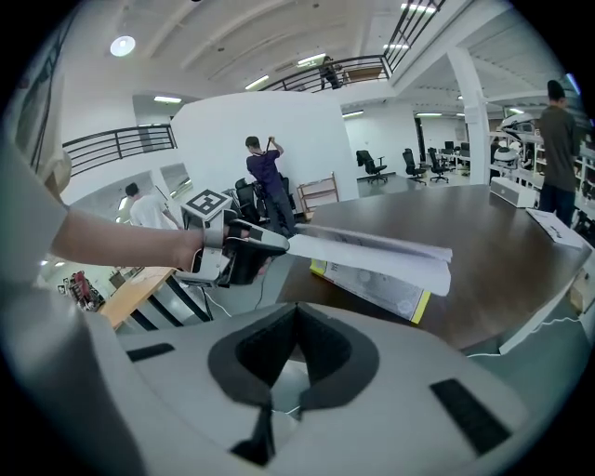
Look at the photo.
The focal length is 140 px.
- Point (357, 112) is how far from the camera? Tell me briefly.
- The camera is separated from point (357, 112) by 3.32 m.
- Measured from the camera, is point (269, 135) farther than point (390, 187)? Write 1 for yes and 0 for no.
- 0
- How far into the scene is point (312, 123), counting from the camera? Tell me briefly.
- From the viewpoint of this photo, point (312, 123) is 2.04 m away.
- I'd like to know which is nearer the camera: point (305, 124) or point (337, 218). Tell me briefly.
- Comparing point (305, 124) with point (337, 218), the nearer to the camera is point (337, 218).
